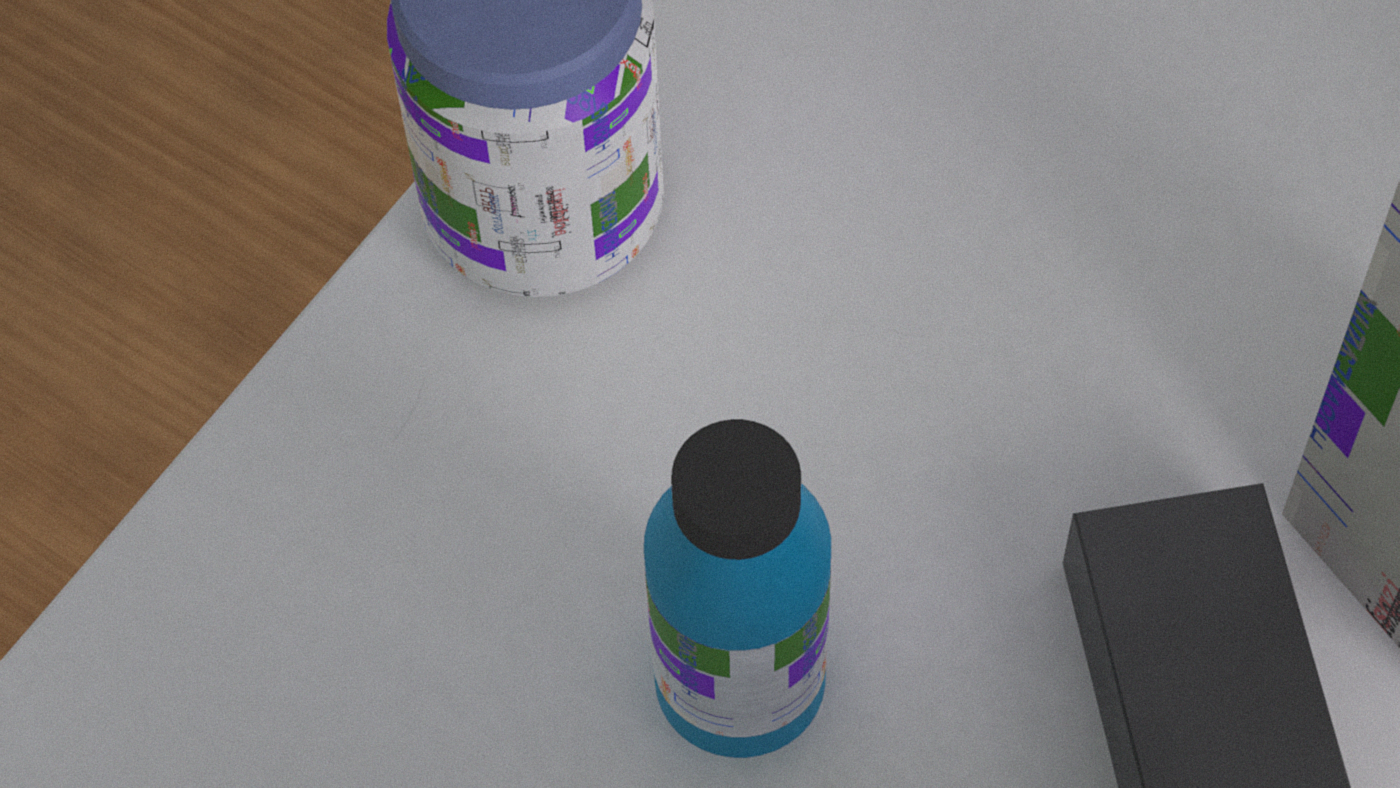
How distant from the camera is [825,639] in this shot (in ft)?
2.442

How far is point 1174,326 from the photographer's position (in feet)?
2.727

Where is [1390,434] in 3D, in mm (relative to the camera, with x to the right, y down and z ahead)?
(169, 10, 722)

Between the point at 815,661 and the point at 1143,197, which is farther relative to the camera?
the point at 1143,197

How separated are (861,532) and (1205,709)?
11.1 centimetres

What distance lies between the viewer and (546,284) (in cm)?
82.7

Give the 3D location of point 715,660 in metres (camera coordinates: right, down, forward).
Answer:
(0.004, 0.065, 0.717)

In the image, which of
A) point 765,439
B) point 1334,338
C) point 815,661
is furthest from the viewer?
point 1334,338

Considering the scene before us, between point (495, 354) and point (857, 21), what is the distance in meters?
0.154

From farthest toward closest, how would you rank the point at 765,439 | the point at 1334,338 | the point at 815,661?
the point at 1334,338 > the point at 815,661 > the point at 765,439

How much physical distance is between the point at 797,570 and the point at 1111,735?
117 millimetres

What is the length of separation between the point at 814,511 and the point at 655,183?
155 millimetres

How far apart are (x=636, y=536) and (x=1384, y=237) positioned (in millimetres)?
229

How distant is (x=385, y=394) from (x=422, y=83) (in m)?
0.103

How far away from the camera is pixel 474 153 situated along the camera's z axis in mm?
772

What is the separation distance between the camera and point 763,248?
84.6 cm

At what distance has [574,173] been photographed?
30.76 inches

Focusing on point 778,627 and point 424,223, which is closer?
point 778,627

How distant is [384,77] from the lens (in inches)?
67.14

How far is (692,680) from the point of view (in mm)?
735

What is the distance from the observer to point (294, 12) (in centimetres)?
172.8

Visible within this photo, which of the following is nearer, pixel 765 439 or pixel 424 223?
pixel 765 439

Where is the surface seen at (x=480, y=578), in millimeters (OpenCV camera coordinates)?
(-59, 50, 799)
